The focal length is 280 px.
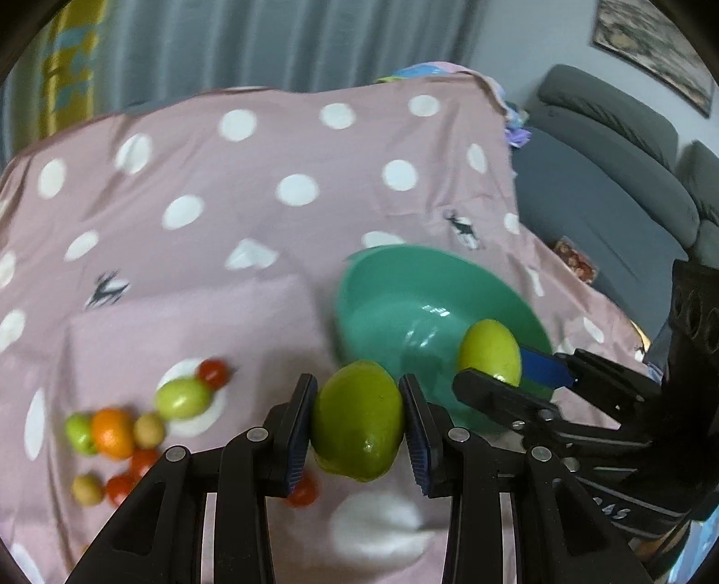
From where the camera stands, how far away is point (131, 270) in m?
0.283

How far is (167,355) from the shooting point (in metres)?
0.215

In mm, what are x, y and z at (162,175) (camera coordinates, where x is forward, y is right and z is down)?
(372, -341, -209)

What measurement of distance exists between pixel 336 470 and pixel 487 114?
2.322ft

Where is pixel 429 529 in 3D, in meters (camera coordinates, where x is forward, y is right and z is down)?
(0.128, 0.045, 0.151)

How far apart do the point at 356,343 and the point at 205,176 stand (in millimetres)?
387

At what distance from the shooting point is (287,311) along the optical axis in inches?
10.29

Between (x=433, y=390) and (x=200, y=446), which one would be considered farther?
(x=433, y=390)

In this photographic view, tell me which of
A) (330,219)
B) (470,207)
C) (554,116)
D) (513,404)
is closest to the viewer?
(513,404)

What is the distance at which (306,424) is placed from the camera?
9.0 cm

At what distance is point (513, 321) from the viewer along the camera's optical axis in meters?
0.272

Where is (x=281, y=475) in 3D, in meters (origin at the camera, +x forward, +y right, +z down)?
(0.063, -0.021, 0.050)

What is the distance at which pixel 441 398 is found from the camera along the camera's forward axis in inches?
9.57

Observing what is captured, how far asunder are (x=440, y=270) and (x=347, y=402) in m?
0.239

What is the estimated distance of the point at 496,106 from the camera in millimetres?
504

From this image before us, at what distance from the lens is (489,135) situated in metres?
0.524

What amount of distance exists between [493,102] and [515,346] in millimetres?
649

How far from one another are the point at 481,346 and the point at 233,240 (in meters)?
0.342

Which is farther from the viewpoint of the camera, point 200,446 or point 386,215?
point 386,215

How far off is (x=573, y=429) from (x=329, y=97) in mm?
636

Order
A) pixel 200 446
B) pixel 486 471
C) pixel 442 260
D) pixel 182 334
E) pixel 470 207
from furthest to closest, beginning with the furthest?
1. pixel 470 207
2. pixel 442 260
3. pixel 182 334
4. pixel 200 446
5. pixel 486 471

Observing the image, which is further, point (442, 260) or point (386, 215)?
point (386, 215)

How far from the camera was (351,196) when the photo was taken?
48.9cm
